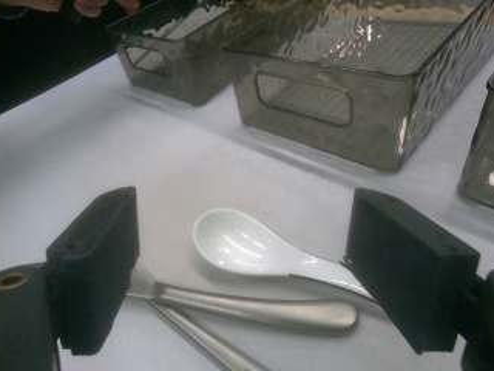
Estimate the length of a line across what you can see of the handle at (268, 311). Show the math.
Actual span ≈ 10.7 cm
Opposite edges: (162, 302), (357, 319)
Span in the image = √((357 - 162)² + (319 - 302)²) = 196 px
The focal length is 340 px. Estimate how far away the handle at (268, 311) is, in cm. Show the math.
Distance from the camera = focal length · actual span / span in the image = 340 · 10.7 / 196 = 18.6 cm
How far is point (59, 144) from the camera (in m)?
0.391
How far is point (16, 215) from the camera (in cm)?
31.2
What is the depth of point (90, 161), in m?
0.348
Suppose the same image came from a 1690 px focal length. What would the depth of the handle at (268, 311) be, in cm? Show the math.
Distance from the camera = focal length · actual span / span in the image = 1690 · 10.7 / 196 = 92.3 cm
